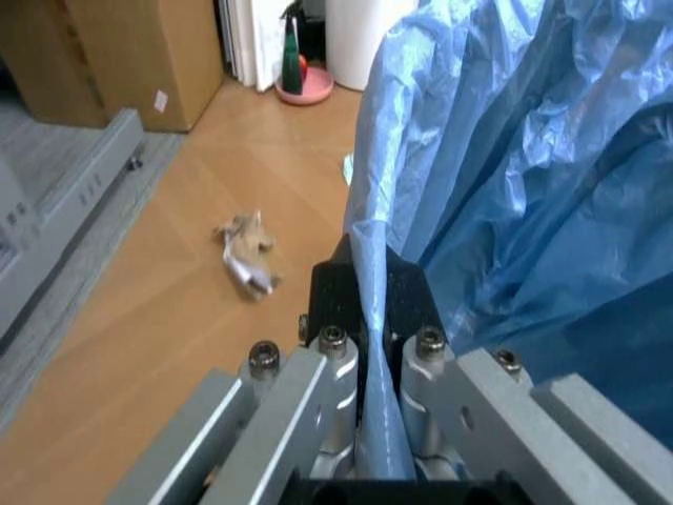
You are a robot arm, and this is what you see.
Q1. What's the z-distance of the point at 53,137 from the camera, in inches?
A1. about 36.5 inches

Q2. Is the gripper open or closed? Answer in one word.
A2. Closed

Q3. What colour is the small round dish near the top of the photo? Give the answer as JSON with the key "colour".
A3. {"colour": "pink"}

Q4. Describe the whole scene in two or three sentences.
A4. A gripper with grey metal arms is holding the edge of a blue plastic sheet or bag that fills the right side of the view. Below it is an orange-brown surface with a crumpled tan and white scrap lying on it. A cardboard box, a pink dish and a white cylindrical object are in the background.

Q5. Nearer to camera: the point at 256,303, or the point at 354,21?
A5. the point at 256,303

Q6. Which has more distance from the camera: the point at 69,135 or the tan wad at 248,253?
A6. the point at 69,135

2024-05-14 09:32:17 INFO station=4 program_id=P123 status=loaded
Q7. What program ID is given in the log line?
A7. The program ID in the log line is P123.

